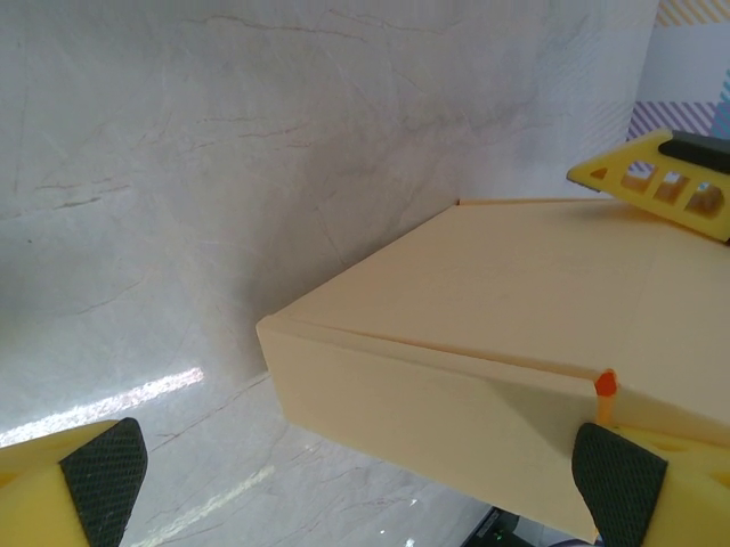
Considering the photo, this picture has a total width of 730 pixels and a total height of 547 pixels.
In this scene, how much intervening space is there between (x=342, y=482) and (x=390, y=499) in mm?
66

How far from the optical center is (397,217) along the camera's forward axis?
0.211 meters

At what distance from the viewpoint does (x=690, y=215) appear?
0.499ft

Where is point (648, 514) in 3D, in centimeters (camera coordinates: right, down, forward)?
(4.7, 3.9, 7.2)

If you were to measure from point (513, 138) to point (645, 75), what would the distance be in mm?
422

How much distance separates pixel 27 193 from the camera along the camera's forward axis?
99 mm

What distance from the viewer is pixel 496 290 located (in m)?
0.149

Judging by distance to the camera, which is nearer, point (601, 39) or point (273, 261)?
point (273, 261)

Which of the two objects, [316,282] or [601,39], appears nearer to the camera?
[316,282]

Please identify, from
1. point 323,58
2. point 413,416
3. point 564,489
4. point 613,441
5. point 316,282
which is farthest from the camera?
point 316,282

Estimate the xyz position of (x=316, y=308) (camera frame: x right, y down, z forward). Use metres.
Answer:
(-0.015, 0.012, 0.156)

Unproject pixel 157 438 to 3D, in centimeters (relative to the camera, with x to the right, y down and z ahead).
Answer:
(-6.3, 5.2, 14.1)

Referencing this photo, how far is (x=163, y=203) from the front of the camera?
124 mm

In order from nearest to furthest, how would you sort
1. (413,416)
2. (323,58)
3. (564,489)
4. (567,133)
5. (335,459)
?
(564,489)
(413,416)
(323,58)
(335,459)
(567,133)

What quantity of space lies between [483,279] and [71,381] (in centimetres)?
12.9

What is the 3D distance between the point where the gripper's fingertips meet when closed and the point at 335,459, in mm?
141

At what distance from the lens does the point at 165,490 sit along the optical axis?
0.147m

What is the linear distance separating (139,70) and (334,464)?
188 millimetres

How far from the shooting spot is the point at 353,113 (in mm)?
171

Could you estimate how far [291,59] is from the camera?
0.472 feet

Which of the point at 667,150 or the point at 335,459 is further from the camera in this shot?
the point at 335,459

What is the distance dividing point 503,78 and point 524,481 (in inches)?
8.79

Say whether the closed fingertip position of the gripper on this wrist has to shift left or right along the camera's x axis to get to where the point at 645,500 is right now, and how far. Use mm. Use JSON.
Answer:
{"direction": "right", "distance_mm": 46}

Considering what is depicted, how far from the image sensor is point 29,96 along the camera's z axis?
9.5cm

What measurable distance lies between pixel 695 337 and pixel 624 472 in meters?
0.050

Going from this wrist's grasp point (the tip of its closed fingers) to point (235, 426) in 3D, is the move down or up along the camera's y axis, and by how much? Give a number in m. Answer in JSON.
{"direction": "down", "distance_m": 0.021}

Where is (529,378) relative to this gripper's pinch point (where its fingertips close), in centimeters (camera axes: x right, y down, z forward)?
(4.0, -1.1, 1.3)
